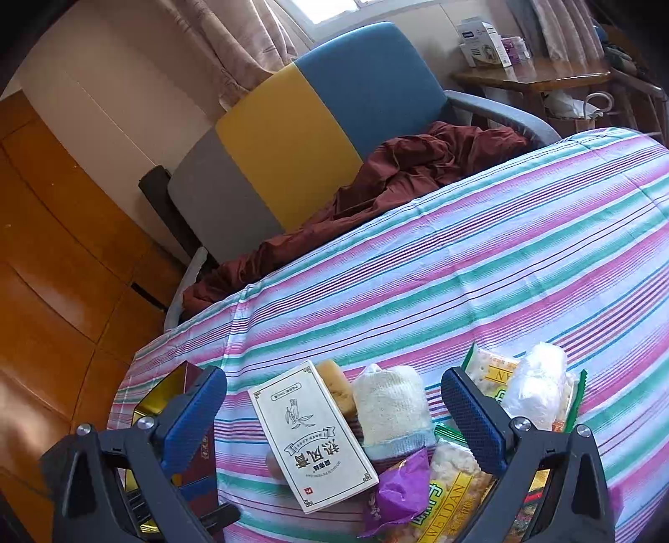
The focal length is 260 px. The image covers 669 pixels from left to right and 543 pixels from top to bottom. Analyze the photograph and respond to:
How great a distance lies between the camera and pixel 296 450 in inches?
5.48

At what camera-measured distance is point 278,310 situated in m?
0.373

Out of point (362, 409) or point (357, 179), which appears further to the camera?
point (357, 179)

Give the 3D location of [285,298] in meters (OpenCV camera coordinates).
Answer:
(-0.071, 0.011, 0.383)

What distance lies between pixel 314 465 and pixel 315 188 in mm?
847

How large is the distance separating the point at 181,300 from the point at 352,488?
919mm

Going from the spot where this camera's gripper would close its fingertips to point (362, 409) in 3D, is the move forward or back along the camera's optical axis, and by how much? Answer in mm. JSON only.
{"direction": "forward", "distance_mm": 50}

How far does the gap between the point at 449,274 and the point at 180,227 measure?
1.200 metres

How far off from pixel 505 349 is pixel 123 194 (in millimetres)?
1738

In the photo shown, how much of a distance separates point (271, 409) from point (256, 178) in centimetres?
86.2

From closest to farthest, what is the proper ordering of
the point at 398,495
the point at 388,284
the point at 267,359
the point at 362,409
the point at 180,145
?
the point at 398,495
the point at 362,409
the point at 388,284
the point at 267,359
the point at 180,145

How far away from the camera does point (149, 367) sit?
605 mm

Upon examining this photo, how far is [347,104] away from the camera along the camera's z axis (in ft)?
2.150

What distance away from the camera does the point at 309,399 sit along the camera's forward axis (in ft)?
0.516

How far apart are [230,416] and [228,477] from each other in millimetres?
90

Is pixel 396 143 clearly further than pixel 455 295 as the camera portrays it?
Yes

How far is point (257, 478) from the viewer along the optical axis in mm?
216

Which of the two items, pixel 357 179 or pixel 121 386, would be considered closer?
pixel 357 179

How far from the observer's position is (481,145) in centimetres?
39.5

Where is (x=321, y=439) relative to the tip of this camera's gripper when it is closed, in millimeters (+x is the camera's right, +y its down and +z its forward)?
(-8, 55, 12)

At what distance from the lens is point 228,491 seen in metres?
0.220

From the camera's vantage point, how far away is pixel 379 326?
264mm

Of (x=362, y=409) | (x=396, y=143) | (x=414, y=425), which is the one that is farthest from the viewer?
(x=396, y=143)

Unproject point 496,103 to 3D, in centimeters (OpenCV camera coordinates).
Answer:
(42.2, -48.6, 42.9)

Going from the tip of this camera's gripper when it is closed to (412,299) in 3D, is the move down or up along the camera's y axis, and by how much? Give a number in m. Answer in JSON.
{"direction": "up", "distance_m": 0.028}

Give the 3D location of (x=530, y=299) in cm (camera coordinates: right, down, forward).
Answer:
(17.9, 0.7, 18.3)

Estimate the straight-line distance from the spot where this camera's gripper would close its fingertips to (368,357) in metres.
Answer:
0.127
